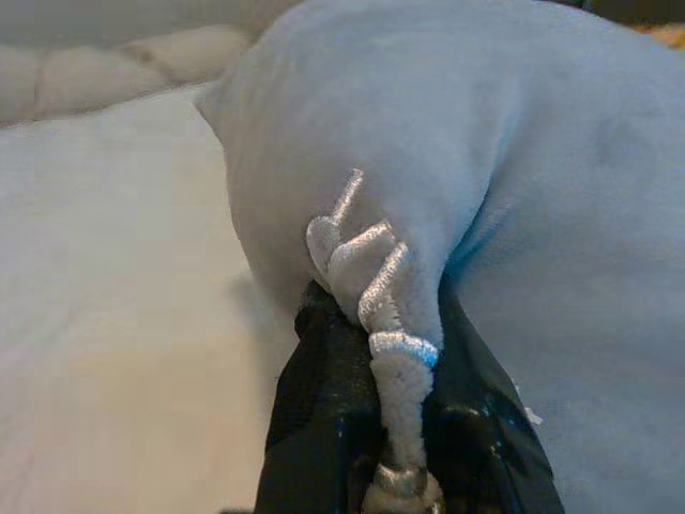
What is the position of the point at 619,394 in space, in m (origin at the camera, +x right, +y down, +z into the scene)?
(0.055, 0.027, 0.088)

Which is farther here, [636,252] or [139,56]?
[139,56]

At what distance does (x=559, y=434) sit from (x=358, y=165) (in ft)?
0.21

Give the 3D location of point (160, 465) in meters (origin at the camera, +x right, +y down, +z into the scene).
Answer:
(-0.126, 0.138, 0.290)

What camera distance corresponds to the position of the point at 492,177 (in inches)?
3.92

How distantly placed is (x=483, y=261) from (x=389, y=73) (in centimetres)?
5.2

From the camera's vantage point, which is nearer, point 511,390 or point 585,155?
point 511,390

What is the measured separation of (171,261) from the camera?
1.536ft

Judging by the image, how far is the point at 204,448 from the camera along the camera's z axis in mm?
298

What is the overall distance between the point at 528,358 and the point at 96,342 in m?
0.39

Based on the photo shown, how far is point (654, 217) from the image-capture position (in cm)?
10.2

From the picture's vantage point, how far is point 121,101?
913 mm

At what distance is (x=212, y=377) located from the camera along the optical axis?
34.5 centimetres

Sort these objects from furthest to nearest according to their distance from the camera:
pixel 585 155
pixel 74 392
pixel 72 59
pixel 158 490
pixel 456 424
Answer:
pixel 72 59
pixel 74 392
pixel 158 490
pixel 585 155
pixel 456 424

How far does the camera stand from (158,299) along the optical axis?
0.42 meters

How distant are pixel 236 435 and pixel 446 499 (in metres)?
0.27

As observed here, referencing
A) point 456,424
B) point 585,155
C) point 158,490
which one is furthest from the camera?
point 158,490

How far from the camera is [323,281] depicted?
0.258 feet

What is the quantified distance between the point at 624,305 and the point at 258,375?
29.3 cm

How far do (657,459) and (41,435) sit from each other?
37.4 centimetres

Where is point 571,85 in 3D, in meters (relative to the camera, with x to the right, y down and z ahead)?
(0.062, -0.048, 0.119)

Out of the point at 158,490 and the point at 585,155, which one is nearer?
the point at 585,155

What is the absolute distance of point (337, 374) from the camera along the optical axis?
0.201 feet
